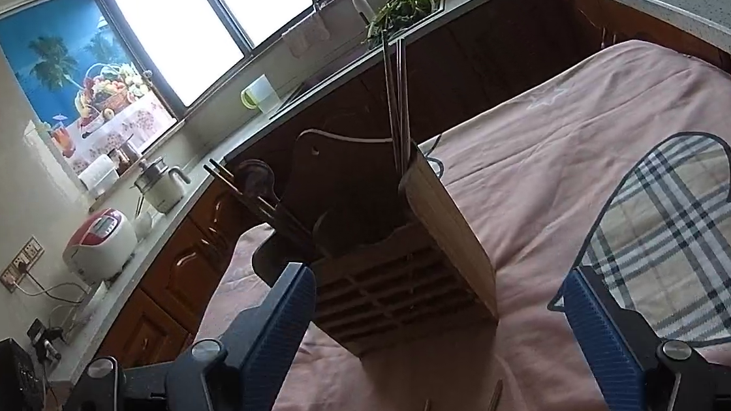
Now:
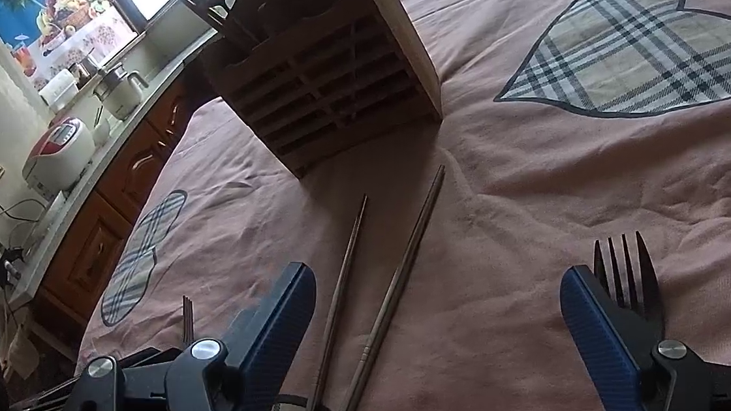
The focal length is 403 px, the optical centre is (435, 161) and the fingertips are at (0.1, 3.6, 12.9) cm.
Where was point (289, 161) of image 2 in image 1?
[351, 347]
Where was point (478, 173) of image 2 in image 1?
[533, 392]
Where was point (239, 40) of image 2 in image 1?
[293, 236]
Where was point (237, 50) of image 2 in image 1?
[291, 246]
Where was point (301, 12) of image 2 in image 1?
[352, 213]
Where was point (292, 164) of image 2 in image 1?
[353, 349]
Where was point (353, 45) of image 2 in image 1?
[410, 270]
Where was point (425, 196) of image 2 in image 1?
out of view
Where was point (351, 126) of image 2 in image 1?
[410, 326]
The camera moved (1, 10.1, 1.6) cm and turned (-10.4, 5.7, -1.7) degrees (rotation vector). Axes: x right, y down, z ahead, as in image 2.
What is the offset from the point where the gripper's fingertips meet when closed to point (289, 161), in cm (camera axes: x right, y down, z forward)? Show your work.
Match in image 1: (351, 347)
Lens distortion: too large to triangulate
Depth by eye ≈ 32.3 cm
Right of the camera ≈ -12.3 cm
Down from the camera ≈ 0.0 cm
From the fingertips = (right, down, depth) − fingertips = (-12.3, 0.0, 32.3) − (0.1, 3.6, 12.9) = (-12.4, -3.6, 19.4) cm
Between the fingers? no
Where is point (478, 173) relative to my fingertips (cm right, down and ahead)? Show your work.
Match in image 1: (533, 392)
Lens distortion: too large to triangulate
Depth by eye ≈ 23.8 cm
Right of the camera = (x − centre x) × depth / focal length = (478 − 435) × 23.8 / 403 = 2.5 cm
Down from the camera = (y − centre y) × depth / focal length = (173 − 161) × 23.8 / 403 = 0.7 cm
From the fingertips = (right, down, depth) − fingertips = (2.5, 0.7, 23.8) − (0.1, 3.6, 12.9) = (2.4, -2.9, 10.9) cm
Between the fingers? no
